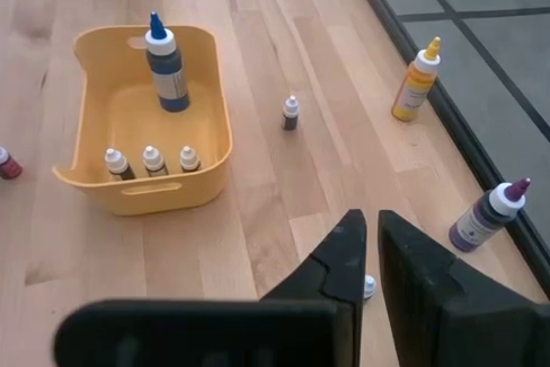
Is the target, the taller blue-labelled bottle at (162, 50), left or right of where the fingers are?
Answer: left
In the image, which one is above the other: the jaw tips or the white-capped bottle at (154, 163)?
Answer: the white-capped bottle at (154, 163)
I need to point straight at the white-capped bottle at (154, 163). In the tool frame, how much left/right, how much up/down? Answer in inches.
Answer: left by 7.1; down by 2.4
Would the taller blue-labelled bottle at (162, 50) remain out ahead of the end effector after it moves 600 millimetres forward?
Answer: nope
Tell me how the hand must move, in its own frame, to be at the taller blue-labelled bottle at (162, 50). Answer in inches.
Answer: left by 7.1; up by 1.7; forward by 11.6
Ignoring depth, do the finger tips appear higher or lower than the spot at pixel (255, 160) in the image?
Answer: lower
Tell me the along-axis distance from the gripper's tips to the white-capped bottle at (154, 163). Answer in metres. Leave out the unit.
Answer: 0.241
